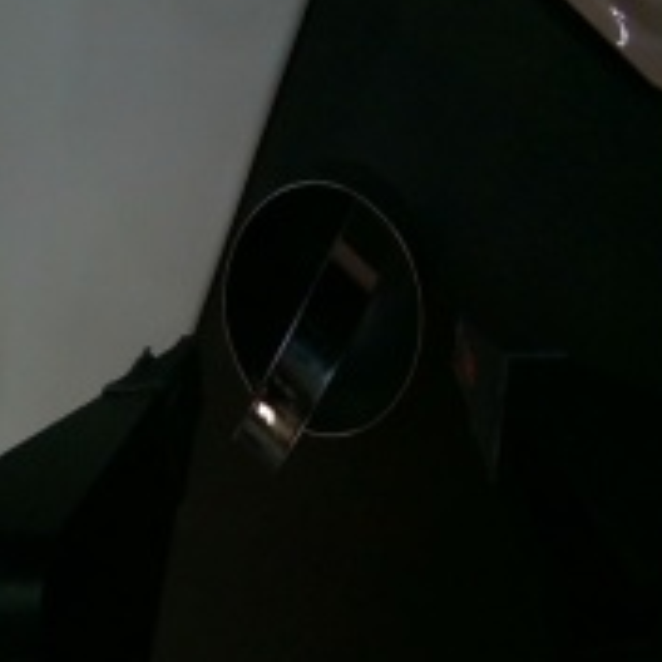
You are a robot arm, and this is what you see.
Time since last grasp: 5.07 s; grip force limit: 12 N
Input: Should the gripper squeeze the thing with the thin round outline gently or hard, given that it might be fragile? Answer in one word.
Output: Gently
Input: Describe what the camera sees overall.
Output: The scene is very dark, with a thin, light round outline near the middle and a shiny strip lying across it. A plain, lighter area fills the upper left, and a glossy pinkish thing shows in the top right corner. Much of the rest is too dark to make out.
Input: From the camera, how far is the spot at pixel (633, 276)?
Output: About 20.9 cm.
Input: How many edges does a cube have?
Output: A cube has twelve edges.
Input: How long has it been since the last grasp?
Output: 5.07 s
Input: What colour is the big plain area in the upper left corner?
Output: It is a dull, pale grey.
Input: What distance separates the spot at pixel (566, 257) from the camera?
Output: About 21.1 cm.
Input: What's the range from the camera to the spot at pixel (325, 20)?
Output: About 21.0 cm.
